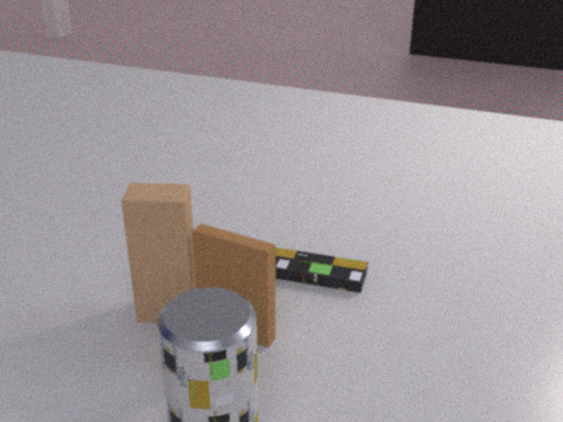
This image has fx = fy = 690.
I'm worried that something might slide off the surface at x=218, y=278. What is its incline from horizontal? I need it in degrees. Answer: About 90°
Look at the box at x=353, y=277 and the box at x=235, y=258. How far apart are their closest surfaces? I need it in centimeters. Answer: About 8 centimetres
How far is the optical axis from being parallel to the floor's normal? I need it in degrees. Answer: About 60°
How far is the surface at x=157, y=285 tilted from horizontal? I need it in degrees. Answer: About 90°
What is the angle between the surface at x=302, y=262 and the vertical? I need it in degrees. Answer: About 90°
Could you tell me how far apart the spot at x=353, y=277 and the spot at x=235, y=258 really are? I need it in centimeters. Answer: About 15 centimetres
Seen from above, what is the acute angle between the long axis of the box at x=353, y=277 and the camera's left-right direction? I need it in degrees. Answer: About 16°
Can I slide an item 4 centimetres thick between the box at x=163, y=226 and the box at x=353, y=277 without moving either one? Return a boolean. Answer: True
